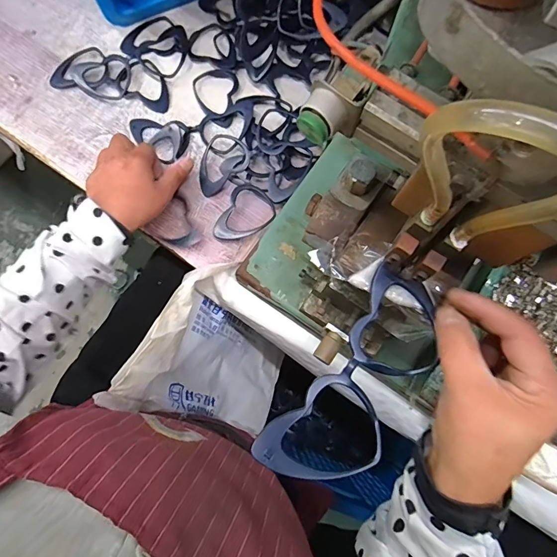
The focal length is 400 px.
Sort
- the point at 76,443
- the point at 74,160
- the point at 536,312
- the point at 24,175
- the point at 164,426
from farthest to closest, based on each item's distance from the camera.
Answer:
the point at 24,175
the point at 74,160
the point at 536,312
the point at 164,426
the point at 76,443

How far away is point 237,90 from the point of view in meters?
0.497

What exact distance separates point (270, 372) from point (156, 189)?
0.411 meters

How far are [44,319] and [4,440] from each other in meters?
0.152

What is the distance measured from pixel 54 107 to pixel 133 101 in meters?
0.099

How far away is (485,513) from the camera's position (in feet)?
0.714

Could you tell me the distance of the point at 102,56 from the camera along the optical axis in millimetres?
505

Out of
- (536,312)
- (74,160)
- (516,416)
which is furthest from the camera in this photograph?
(74,160)

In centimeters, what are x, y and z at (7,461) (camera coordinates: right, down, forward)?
(-15.1, 10.2, 22.1)

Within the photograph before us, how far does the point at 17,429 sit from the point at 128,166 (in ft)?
0.877

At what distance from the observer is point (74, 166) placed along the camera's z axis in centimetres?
48.3

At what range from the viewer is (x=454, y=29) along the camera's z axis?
0.420ft

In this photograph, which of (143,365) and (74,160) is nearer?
(143,365)

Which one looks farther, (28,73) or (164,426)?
(28,73)

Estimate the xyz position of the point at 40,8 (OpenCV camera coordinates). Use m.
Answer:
(-0.313, -0.355, 0.523)

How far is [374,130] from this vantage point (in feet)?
0.673

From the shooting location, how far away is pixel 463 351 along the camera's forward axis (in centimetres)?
22.2

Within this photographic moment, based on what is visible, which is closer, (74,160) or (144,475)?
(144,475)

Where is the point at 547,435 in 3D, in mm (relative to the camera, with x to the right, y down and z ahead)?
(139, 81, 205)

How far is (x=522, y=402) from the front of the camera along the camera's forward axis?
8.15 inches

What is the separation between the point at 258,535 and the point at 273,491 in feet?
0.268

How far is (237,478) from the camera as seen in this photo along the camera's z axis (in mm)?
323

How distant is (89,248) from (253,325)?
0.191 metres
